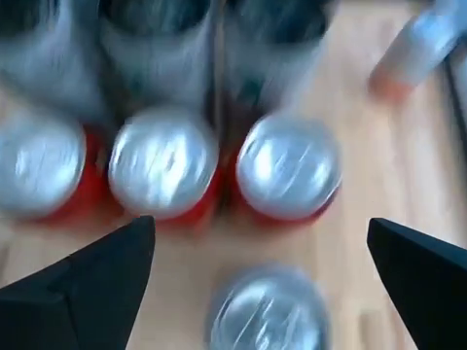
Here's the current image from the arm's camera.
- end effector to the silver-topped can at pixel (269, 310) axial: 0.019 meters
